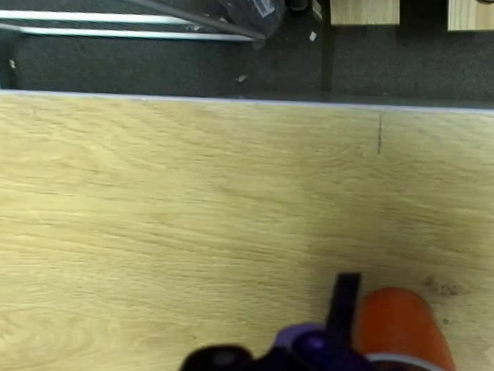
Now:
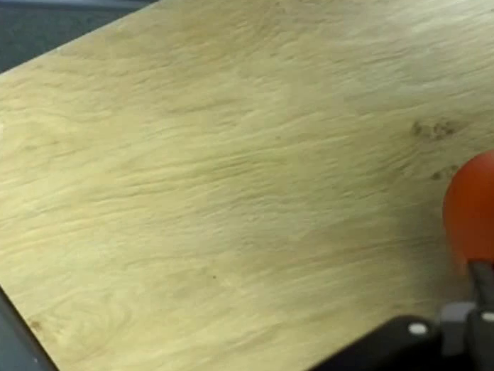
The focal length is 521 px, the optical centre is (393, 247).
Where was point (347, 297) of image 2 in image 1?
out of view
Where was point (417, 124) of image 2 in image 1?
[430, 278]
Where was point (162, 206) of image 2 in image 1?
[174, 261]
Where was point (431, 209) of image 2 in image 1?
hidden
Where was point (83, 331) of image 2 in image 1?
[29, 343]
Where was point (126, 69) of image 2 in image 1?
[199, 141]
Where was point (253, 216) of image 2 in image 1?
[257, 299]
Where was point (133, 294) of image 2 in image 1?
[102, 326]
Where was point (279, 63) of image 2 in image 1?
[338, 191]
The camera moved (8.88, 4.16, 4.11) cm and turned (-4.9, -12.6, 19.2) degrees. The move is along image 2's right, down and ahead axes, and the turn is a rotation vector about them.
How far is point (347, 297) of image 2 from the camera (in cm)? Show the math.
In image 1: out of view, so can't triangulate
Estimated depth ≈ 35.7 cm
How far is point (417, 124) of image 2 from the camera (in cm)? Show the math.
In image 1: (430, 278)
Lens distortion: small
With the camera's turn undone = (430, 278) rotated by (4.9, 12.6, -19.2) degrees = (548, 200)
Disparity in x = 548 − 417 = 131 px
Pixels from centre = 548 − 393 = 155 px
Depth = (focal length × move right − pixels from centre × move ahead) / disparity = (521 × 8.88 − 155 × 4.11) / 131 = (4626.48 − 637.05) / 131 = 3989.43 / 131 = 30.5 cm
